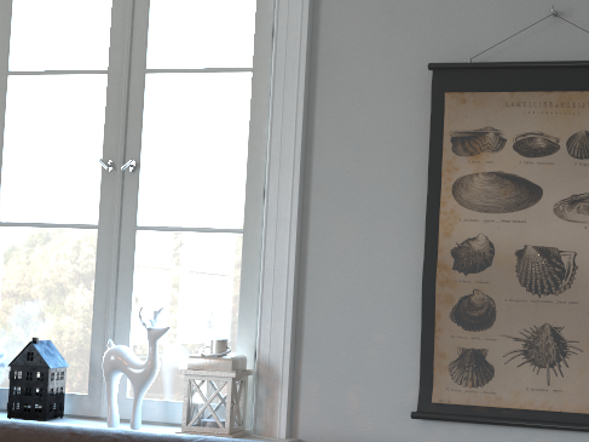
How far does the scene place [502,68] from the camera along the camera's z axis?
3.34 meters

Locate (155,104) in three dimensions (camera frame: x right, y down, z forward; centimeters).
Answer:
(-49, -41, 390)

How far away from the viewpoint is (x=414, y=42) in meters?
3.51

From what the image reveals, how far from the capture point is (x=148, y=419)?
3.79 metres

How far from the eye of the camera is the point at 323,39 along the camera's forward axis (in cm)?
363

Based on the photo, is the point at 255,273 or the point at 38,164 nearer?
the point at 255,273

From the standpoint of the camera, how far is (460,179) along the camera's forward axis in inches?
132

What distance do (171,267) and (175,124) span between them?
502mm

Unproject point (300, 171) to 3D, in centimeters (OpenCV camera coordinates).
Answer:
(2, -16, 358)

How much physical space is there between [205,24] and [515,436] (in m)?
1.78

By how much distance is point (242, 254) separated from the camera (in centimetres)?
372

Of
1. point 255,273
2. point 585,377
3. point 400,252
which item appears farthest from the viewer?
point 255,273

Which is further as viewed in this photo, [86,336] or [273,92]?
[86,336]

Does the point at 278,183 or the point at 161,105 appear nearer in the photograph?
the point at 278,183

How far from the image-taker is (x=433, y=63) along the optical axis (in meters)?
3.43

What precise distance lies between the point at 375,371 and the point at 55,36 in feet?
5.68

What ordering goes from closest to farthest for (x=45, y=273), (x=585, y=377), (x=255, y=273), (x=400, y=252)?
(x=585, y=377) < (x=400, y=252) < (x=255, y=273) < (x=45, y=273)

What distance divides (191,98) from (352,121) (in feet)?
2.05

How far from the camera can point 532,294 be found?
324 centimetres

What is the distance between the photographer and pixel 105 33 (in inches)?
158

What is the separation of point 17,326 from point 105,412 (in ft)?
1.58

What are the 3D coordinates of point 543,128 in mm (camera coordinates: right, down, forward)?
(770, -286, 3276)

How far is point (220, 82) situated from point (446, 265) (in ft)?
3.48
